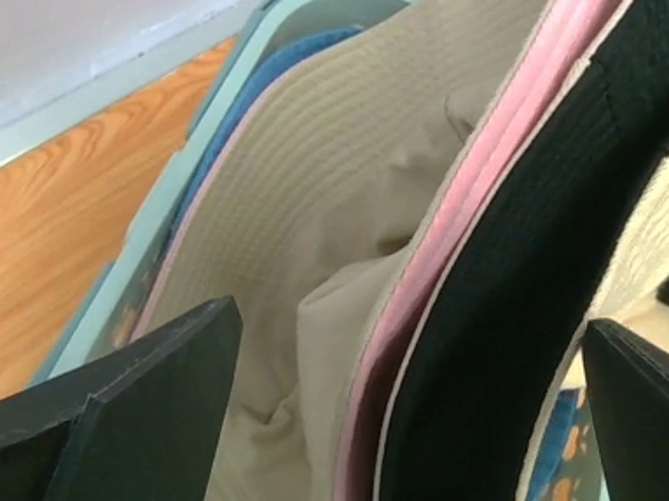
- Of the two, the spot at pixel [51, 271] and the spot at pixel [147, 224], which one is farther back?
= spot at pixel [51, 271]
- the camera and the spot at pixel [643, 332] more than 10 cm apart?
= yes
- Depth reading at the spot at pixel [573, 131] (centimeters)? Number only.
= 13.6
